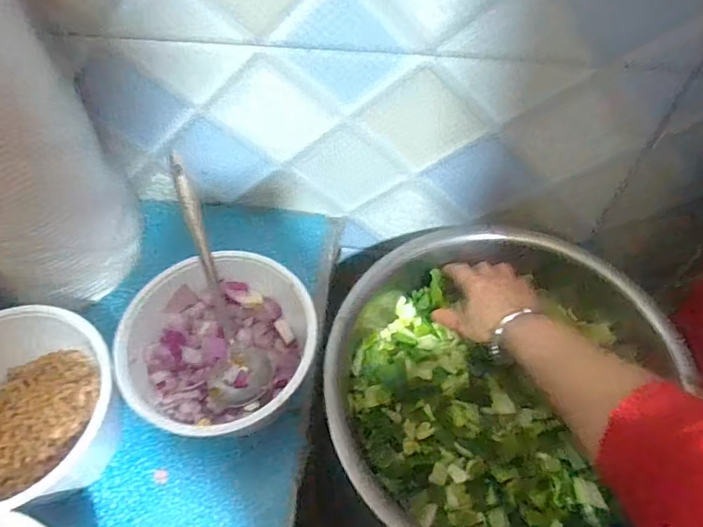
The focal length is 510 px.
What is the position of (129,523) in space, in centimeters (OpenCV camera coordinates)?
(-19.5, 22.9, 45.0)

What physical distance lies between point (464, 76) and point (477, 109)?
0.040 metres

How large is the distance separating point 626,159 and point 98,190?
53.5cm

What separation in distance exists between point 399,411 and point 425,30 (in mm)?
364

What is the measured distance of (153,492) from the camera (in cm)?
46.3

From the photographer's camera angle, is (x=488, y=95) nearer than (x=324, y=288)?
Yes

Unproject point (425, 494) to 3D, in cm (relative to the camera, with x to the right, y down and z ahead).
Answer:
(6.9, 21.7, 48.1)

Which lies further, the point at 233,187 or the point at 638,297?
the point at 233,187

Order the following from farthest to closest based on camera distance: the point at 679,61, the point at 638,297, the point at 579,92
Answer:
the point at 638,297 > the point at 579,92 > the point at 679,61

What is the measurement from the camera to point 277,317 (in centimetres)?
51.1

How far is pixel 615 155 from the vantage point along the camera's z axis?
0.522 m

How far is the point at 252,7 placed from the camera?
0.433m

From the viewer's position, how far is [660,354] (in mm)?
510

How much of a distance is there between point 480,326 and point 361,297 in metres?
0.127

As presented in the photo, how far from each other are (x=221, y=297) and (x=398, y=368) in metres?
0.204

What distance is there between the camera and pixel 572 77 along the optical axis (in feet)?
1.509

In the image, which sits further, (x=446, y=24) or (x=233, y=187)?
(x=233, y=187)

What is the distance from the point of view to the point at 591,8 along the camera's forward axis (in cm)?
41.0

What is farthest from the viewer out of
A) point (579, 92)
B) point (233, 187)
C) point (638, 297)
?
point (233, 187)

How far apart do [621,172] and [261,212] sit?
417mm

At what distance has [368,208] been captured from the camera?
25.08 inches

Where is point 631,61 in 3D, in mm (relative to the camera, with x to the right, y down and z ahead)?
(236, -171, 431)

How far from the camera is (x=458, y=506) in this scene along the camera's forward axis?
476 mm
